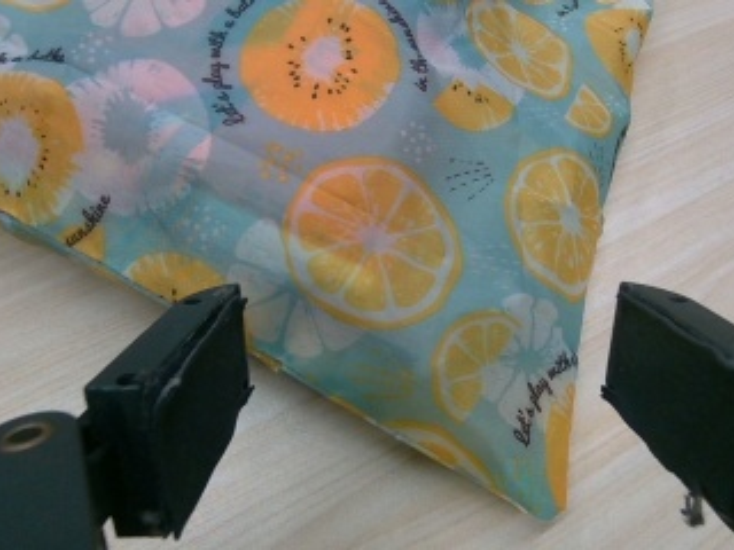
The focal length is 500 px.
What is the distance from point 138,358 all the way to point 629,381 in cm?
8.2

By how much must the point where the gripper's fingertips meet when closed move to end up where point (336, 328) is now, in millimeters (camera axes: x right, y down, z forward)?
(-24, 8, 34)

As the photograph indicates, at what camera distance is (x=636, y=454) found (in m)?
0.150

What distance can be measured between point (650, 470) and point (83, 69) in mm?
212

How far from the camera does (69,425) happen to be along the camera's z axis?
6.5cm

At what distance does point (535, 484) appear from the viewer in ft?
0.478

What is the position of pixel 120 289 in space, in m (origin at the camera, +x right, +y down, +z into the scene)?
(-0.093, 0.006, 0.192)

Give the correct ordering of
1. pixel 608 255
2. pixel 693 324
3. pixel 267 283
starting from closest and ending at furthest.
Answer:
1. pixel 693 324
2. pixel 267 283
3. pixel 608 255

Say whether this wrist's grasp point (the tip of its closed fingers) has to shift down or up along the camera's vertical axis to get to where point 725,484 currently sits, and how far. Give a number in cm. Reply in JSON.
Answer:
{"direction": "down", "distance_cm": 2.2}

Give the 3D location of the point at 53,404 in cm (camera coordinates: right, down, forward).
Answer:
(-10.7, 4.5, 17.5)

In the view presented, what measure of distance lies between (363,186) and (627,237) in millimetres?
108

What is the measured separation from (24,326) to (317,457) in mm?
121

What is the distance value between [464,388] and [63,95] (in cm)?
14.9

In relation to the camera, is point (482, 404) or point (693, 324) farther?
point (482, 404)

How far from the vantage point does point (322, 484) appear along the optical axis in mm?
156

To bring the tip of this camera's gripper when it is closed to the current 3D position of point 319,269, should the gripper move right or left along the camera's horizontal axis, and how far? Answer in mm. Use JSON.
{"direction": "left", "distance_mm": 28}

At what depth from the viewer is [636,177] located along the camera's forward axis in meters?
0.197

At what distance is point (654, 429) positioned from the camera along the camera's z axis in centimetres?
8.1

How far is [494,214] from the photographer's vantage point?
0.161m

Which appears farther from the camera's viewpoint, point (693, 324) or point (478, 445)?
point (478, 445)

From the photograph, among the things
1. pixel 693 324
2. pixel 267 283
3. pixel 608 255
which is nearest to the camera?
pixel 693 324

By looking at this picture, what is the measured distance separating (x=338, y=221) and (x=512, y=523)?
103 mm

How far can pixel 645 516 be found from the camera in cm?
14.2

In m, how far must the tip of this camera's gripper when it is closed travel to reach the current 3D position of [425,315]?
0.034

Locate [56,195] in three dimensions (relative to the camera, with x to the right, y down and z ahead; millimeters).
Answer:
(-96, -25, 158)

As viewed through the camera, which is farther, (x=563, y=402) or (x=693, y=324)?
(x=563, y=402)

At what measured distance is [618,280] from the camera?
0.179 metres
